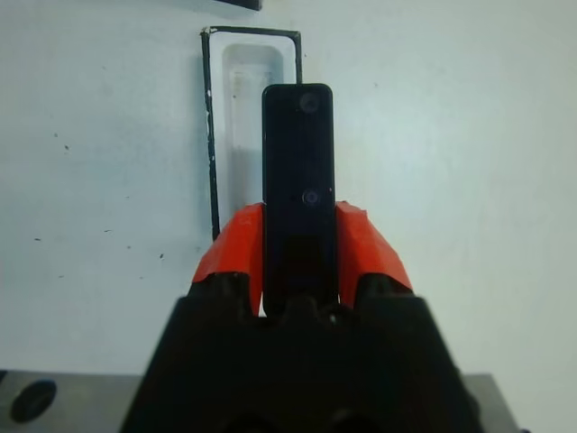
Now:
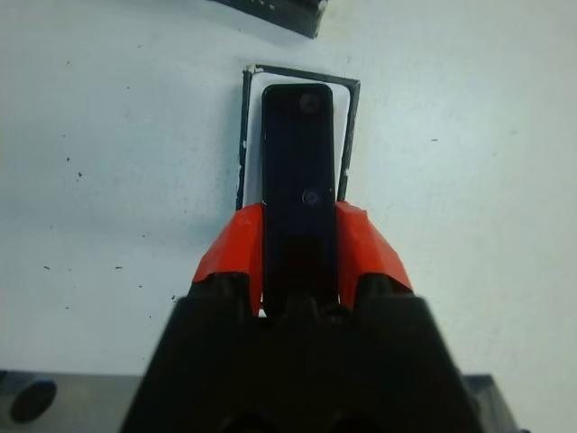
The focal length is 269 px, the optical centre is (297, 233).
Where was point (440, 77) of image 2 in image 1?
[371, 33]
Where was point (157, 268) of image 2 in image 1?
[143, 227]
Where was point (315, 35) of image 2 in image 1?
[259, 7]
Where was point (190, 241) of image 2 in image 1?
[172, 198]
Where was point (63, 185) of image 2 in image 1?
[50, 158]
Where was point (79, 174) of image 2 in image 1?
[65, 146]
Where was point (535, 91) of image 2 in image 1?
[455, 38]
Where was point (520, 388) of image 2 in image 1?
[503, 312]
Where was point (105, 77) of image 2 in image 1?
[84, 59]
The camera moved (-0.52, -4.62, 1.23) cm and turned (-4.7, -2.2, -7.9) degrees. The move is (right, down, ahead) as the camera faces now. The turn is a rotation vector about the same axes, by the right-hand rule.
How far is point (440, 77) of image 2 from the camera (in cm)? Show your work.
Match in image 1: (371, 33)
Lens distortion: small
Corrected for the turn = (371, 33) rotated by (4.7, 2.2, 7.9) degrees = (418, 8)
Shift in y = 8 − 77 = -69 px
Pixels from centre = 8 − 233 = -225 px
Depth = (focal length × move down − pixels from centre × move ahead) / shift = (269 × (-4.62) − (-225) × 1.23) / (-69) = (-1242.78 − (-276.75)) / (-69) = -966.03 / (-69) = 14.0 cm
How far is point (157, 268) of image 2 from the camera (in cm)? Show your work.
Match in image 1: (143, 227)
Lens distortion: small
Corrected for the turn = (143, 227) rotated by (4.7, 2.2, 7.9) degrees = (159, 185)
Shift in y = 185 − 268 = -83 px
Pixels from centre = 185 − 233 = -48 px
Depth = (focal length × move down − pixels from centre × move ahead) / shift = (269 × (-4.62) − (-48) × 1.23) / (-83) = (-1242.78 − (-59.04)) / (-83) = -1183.74 / (-83) = 14.3 cm
